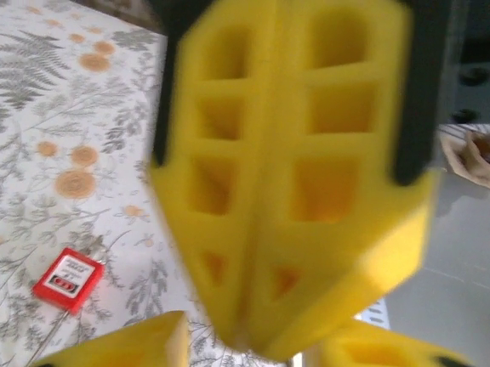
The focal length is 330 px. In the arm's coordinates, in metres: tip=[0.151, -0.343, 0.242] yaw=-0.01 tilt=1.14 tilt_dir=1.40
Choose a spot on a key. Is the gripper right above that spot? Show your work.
Key: pixel (69, 279)
Going straight down, the gripper lands at: (244, 325)
Error right in the picture ≈ -0.085 m
Error up in the picture ≈ 0.093 m
Picture right, in the arm's axes = (cos(yaw), sin(yaw)) = (cos(-0.01), sin(-0.01)) = (1.000, -0.010)
Picture up, in the arm's axes = (-sin(yaw), cos(yaw)) = (0.010, 1.000)
Move = error right × picture right + error up × picture up = -0.085 × (1.000, -0.010) + 0.093 × (0.010, 1.000) = (-0.084, 0.094) m
Goal = tip + move = (0.151, -0.343) + (-0.084, 0.094) = (0.067, -0.249) m
Distance to move = √((-0.084)² + 0.094²) = 0.126 m
Lined up (within 0.02 m)? 0.126 ≥ 0.02, so no
